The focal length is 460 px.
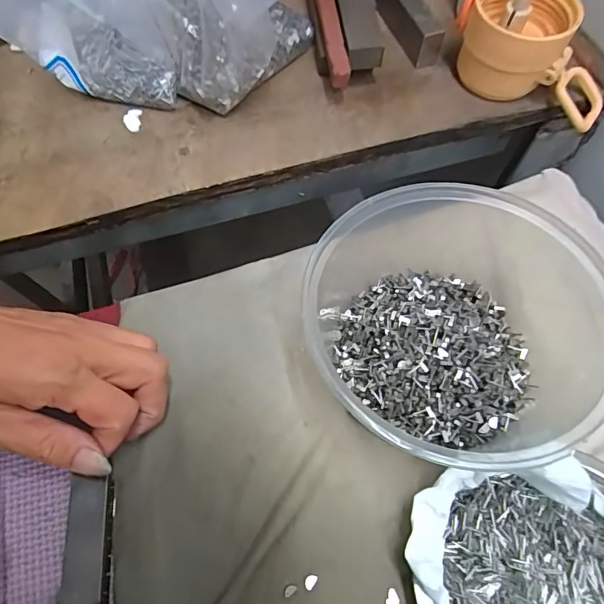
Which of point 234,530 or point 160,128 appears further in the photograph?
point 160,128

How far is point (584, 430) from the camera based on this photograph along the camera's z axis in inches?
7.32

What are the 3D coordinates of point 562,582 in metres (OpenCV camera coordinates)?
(0.120, 0.130, 0.215)

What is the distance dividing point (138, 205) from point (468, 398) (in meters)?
0.228

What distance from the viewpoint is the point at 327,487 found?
0.769 ft

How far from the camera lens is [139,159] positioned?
31.1 cm

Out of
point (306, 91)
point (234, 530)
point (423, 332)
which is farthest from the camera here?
point (306, 91)

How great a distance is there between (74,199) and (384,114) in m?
0.219

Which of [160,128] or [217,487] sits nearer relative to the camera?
[217,487]

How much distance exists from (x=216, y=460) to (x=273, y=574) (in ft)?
0.207

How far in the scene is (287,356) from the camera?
268 millimetres

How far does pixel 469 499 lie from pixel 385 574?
0.185 ft

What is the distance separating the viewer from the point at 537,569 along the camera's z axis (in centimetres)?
21.8

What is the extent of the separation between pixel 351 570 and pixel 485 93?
31.5 centimetres

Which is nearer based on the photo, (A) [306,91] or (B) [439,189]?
(B) [439,189]

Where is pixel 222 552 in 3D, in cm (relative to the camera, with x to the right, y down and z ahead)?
(-3.9, 12.4, 22.0)

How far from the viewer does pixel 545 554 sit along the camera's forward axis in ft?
0.724

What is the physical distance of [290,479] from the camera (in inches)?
9.35

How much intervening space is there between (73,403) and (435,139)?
0.929 ft

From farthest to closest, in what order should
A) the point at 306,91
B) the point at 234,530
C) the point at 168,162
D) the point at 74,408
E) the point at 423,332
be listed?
1. the point at 306,91
2. the point at 168,162
3. the point at 423,332
4. the point at 234,530
5. the point at 74,408

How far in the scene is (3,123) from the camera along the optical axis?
323mm

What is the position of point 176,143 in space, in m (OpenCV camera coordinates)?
(-0.086, -0.108, 0.317)

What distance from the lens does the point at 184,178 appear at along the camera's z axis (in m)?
0.302
